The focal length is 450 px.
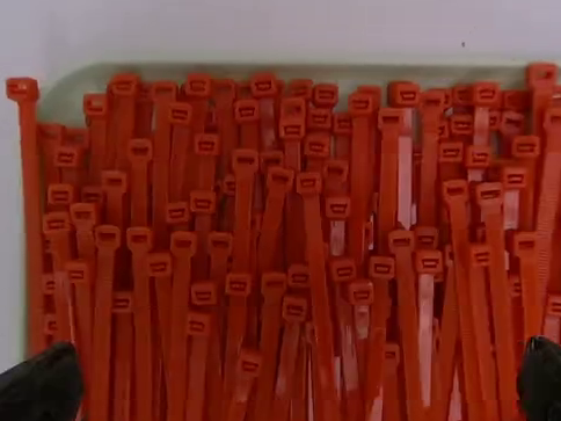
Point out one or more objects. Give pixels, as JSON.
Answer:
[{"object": "tie heads", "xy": [310, 183]}]

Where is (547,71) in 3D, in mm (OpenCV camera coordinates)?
(97, -50, 157)

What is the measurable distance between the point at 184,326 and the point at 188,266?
0.071 feet

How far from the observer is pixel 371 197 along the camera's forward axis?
168 millimetres

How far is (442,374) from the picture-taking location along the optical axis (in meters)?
0.16

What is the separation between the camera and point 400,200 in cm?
16.7

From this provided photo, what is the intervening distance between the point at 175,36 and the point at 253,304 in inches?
4.30

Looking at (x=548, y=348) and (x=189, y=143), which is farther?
(x=189, y=143)

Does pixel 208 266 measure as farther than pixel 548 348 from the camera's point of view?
Yes

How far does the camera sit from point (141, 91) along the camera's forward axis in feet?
0.57

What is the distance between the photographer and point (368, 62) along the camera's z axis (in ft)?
0.54

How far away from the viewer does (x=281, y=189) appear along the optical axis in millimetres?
164

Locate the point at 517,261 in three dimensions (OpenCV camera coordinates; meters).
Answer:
(0.085, 0.018, 0.158)

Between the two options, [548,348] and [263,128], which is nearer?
[548,348]

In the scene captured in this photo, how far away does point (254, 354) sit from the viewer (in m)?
0.16

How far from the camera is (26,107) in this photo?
167 mm

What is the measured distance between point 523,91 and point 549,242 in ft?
0.19

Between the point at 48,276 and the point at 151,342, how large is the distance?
0.04m
